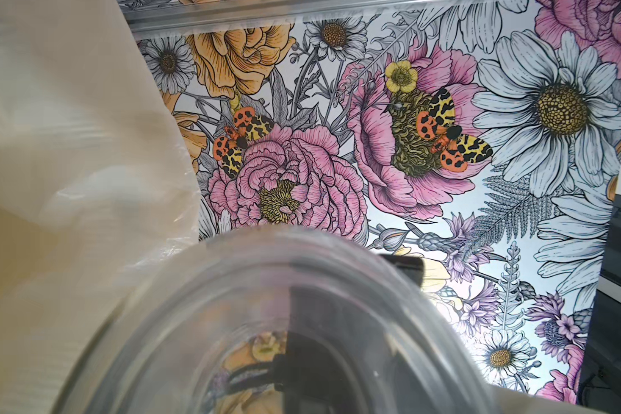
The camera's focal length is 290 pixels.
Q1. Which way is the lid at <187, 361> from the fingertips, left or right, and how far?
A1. Estimate: 1.1in left.

